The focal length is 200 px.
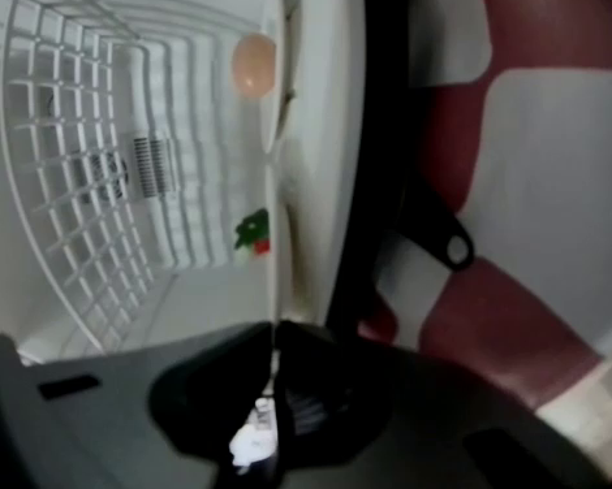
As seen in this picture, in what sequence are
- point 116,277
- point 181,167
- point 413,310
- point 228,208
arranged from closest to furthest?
point 413,310
point 116,277
point 181,167
point 228,208

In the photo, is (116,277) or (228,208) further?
(228,208)

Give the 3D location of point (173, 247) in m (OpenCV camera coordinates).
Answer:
(-0.213, 0.008, 0.275)

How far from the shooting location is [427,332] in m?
0.104

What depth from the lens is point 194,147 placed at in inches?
8.49

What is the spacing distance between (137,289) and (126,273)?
1.27 inches

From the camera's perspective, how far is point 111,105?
12.7cm

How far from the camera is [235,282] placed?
0.946ft

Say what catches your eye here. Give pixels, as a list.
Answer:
- plate (276, 199)
- strawberry (251, 232)
- white wire shelf (102, 159)

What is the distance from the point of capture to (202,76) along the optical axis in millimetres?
172

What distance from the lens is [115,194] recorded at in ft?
0.530

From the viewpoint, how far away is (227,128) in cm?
21.6

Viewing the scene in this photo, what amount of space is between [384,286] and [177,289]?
0.275 meters

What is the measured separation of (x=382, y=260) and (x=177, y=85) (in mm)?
299

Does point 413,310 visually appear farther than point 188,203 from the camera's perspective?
No

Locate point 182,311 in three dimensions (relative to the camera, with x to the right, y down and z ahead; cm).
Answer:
(-16.1, 9.3, 22.5)

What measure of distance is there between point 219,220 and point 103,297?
7.30 inches

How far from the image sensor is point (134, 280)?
0.207 m
